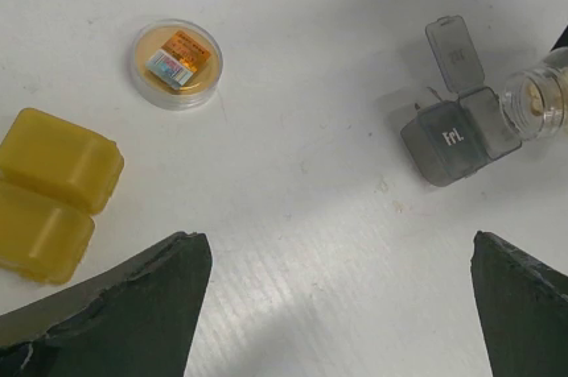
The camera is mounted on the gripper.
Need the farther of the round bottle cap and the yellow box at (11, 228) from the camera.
The round bottle cap
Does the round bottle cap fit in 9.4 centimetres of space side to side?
Yep
